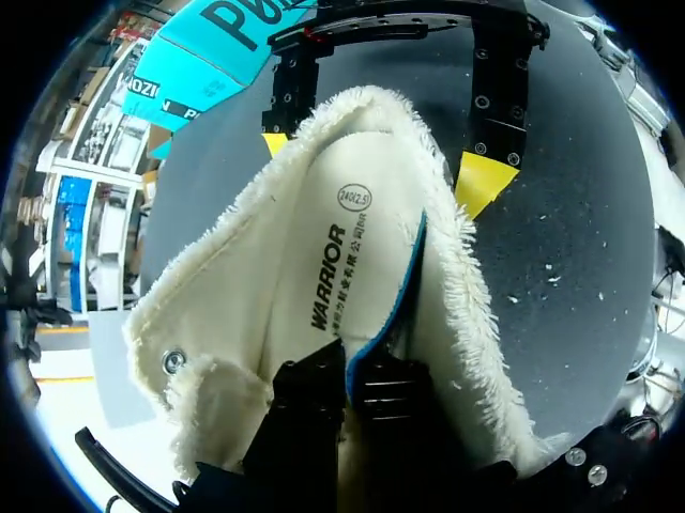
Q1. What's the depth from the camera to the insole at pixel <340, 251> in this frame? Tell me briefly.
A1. Its depth is about 0.100 metres.

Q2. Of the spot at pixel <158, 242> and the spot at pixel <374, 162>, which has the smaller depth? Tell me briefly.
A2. The spot at pixel <374, 162> is closer to the camera.

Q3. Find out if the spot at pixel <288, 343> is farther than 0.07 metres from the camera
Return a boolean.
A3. True

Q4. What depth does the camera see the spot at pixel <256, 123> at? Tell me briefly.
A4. The depth is 0.178 metres.

